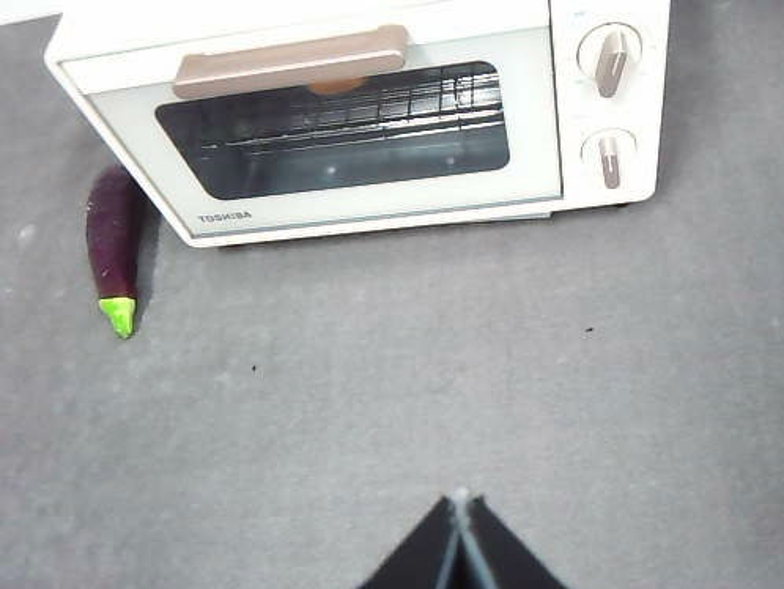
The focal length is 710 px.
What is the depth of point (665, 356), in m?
0.48
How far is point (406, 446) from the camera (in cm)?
47.6
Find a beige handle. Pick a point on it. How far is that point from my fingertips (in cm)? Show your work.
Where the fingertips would meet: pixel (465, 512), depth ≈ 13.4 cm
Beige handle: pixel (353, 55), depth ≈ 38.5 cm
Forward = object depth - fingertip depth = 38.5 - 13.4 = 25.1 cm
Right of the fingertips ≈ -6.1 cm
Down from the fingertips ≈ -19.9 cm
Distance = √(forward² + right² + down²) = √(25.1² + (-6.1)² + (-19.9)²) = 32.6 cm
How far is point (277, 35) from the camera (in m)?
0.40
